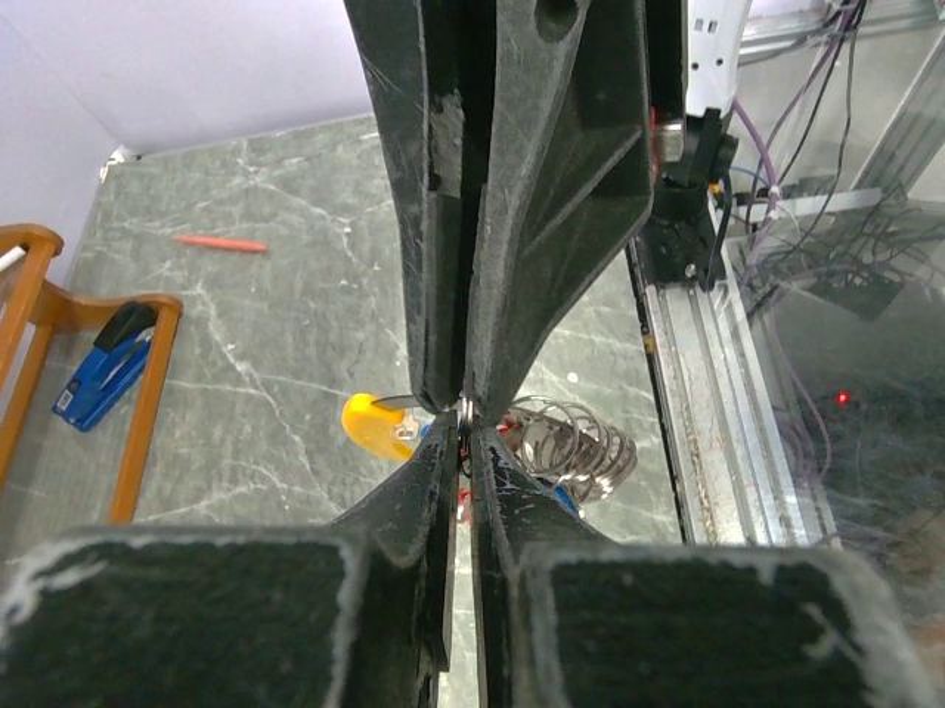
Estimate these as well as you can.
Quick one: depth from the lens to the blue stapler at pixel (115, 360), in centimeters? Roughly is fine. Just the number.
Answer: 63
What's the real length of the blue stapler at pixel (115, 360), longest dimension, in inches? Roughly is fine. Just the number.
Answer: 6
